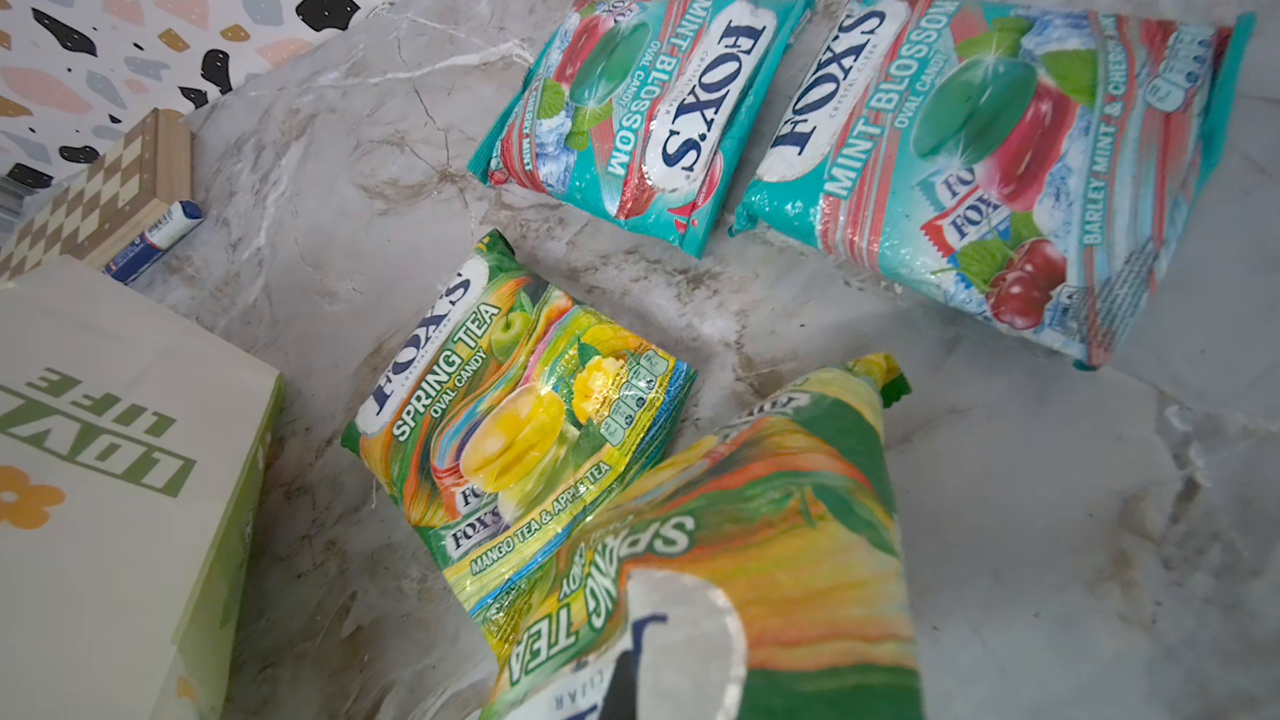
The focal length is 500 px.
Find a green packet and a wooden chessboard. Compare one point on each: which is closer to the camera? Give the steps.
Green packet: at (520, 408), depth ≈ 22.3 cm
Wooden chessboard: at (115, 199), depth ≈ 43.2 cm
Compare the depths: 22.3 < 43.2
Answer: green packet
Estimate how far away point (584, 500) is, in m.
0.203
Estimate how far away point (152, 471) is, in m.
0.205
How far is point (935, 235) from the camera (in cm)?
17.6
